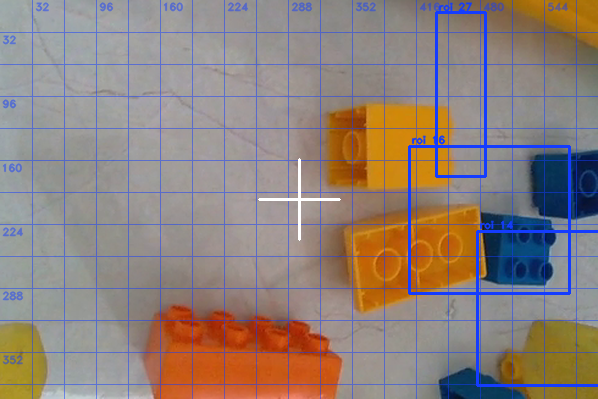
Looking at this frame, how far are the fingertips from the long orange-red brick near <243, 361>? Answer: 7.2 centimeters
